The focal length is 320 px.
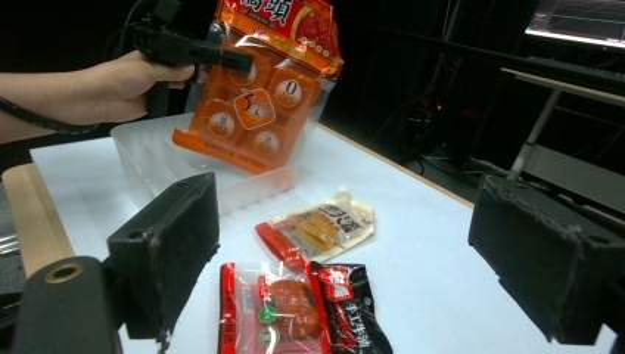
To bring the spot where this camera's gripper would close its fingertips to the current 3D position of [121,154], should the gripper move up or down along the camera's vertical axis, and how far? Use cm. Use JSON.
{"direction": "up", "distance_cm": 3.3}

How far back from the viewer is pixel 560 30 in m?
1.318

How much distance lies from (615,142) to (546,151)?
0.283 metres

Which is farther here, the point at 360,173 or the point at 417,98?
the point at 417,98

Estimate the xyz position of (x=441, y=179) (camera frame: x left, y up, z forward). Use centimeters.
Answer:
(-77.7, -1.7, 191.9)

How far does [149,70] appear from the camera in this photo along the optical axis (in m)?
0.376

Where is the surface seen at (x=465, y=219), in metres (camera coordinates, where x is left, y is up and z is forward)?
(-0.238, -0.066, 0.497)

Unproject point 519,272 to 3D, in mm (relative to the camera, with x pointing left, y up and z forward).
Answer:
(-50, -23, 76)

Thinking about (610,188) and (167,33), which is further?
(610,188)

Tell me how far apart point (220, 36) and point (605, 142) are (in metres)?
1.833

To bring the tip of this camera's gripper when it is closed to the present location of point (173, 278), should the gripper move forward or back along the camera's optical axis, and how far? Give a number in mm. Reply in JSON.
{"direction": "back", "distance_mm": 42}

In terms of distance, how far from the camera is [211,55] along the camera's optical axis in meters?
0.390

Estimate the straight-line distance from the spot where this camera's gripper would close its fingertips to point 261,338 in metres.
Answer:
0.213

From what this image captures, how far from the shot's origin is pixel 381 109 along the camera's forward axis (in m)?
1.679

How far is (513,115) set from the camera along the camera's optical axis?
180.7 cm

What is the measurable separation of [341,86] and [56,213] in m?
1.473

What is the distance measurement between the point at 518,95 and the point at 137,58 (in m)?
1.947

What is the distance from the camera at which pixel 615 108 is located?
4.636ft

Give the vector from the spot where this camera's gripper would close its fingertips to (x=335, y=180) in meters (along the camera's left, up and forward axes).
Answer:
(-0.031, -0.001, 0.435)

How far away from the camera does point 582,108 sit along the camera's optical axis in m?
1.469

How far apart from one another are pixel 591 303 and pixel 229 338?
268 mm

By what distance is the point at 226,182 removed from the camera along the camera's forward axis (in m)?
0.492

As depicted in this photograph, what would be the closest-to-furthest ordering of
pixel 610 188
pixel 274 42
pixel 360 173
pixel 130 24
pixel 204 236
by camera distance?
pixel 204 236
pixel 130 24
pixel 274 42
pixel 360 173
pixel 610 188

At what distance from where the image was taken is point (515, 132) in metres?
1.836

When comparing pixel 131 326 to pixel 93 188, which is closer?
pixel 131 326

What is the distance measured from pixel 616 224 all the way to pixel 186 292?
227.6 centimetres

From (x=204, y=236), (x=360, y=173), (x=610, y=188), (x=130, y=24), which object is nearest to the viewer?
(x=204, y=236)
